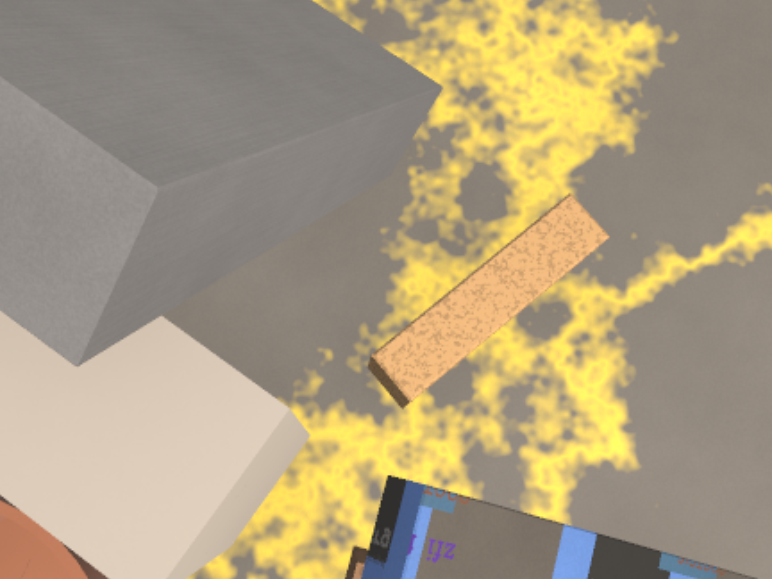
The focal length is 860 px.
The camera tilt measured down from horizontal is 78 degrees.
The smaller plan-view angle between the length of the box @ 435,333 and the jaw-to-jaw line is 40 degrees.
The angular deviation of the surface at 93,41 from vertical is 35 degrees.
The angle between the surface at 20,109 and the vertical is 56 degrees.
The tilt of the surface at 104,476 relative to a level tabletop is 0 degrees.
